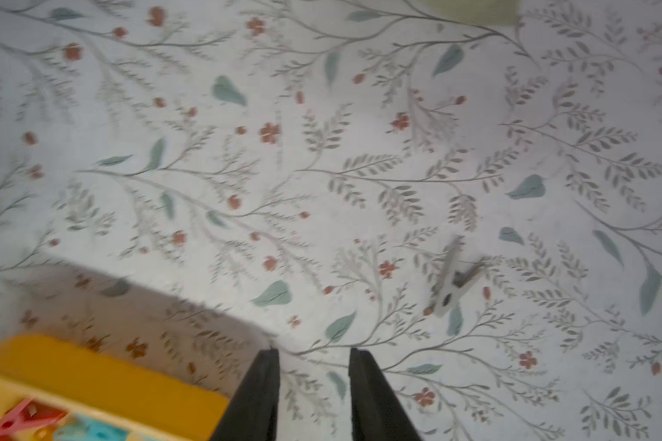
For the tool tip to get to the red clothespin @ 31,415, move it 0.229 m left, 0.161 m down and 0.074 m forward.
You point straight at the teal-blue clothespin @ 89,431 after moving 0.179 m left and 0.167 m down.
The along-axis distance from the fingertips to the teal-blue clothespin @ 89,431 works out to 0.067 m.
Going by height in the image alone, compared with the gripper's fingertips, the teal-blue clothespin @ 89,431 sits lower.
